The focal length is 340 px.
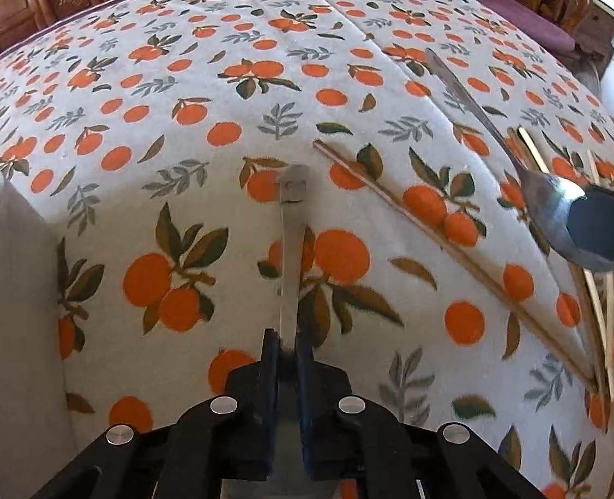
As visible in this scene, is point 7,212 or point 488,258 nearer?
point 7,212

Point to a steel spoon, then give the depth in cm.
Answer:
(291, 235), 15.3 cm

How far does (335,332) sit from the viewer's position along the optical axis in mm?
133

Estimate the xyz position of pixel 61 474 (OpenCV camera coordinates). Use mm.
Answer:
(-52, 49, 46)

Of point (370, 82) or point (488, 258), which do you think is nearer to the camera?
point (488, 258)

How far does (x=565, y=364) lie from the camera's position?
0.407ft

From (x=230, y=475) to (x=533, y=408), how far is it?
0.437 feet

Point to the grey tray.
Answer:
[16,300]

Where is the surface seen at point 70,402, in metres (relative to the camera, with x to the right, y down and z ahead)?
(-0.104, 0.068, 0.110)

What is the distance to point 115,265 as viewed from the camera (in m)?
0.144

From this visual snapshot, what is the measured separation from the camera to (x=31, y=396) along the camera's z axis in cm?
8.6

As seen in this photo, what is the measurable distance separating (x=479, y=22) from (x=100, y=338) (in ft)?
1.692

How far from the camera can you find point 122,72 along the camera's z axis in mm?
234

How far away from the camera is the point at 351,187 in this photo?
6.68 inches

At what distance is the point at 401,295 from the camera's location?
0.464 feet

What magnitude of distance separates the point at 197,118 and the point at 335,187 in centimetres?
10.3

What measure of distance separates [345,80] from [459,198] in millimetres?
120

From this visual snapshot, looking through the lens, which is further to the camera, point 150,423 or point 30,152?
point 30,152

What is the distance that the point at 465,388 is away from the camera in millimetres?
121
